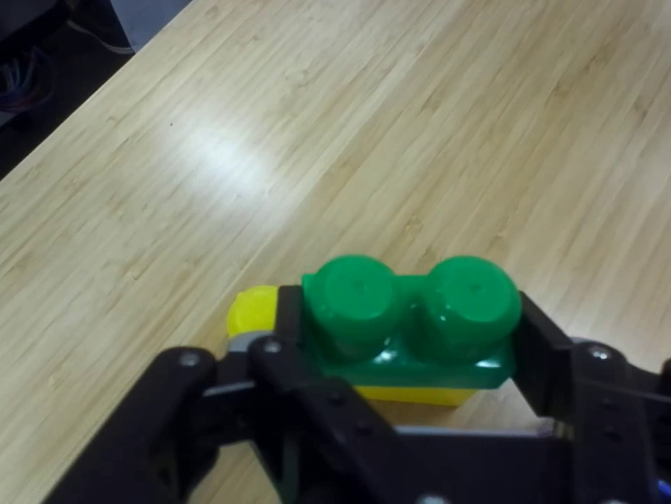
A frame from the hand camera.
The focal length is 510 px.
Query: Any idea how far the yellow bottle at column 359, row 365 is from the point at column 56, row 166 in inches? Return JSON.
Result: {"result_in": null}
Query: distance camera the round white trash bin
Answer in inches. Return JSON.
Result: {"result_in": null}
